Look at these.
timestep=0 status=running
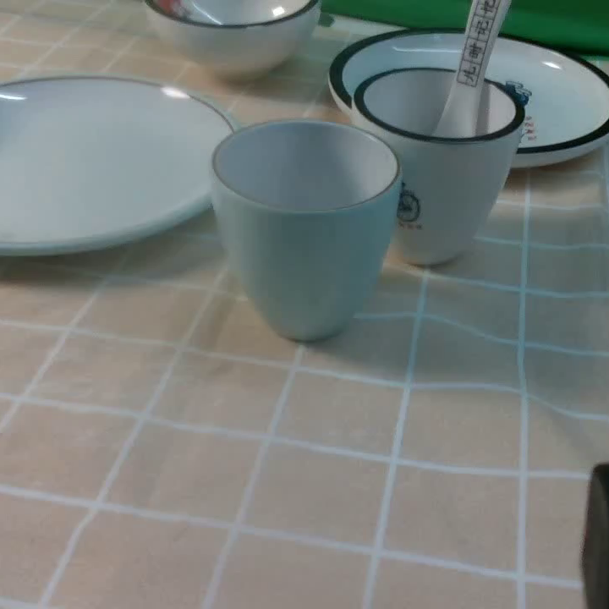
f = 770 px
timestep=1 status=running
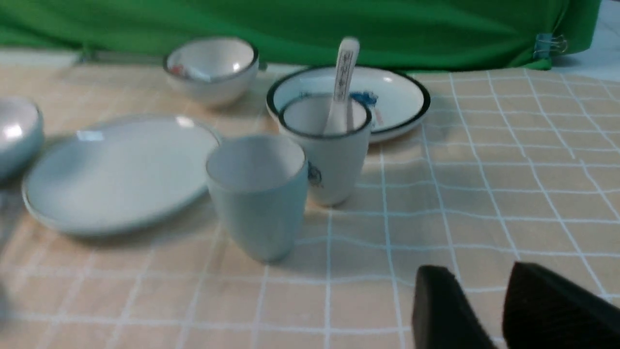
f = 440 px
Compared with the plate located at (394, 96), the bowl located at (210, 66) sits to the left in the photo.
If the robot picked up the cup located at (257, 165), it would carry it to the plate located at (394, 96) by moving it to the right in the frame.
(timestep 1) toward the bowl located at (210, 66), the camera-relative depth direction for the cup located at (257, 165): farther
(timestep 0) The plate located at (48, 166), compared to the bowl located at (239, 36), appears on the left side in the image.
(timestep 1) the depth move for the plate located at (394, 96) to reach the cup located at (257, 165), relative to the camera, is closer
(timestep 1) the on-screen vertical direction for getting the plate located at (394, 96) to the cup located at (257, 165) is down
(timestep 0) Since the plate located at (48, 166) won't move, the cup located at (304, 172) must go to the left in the image to meet it.
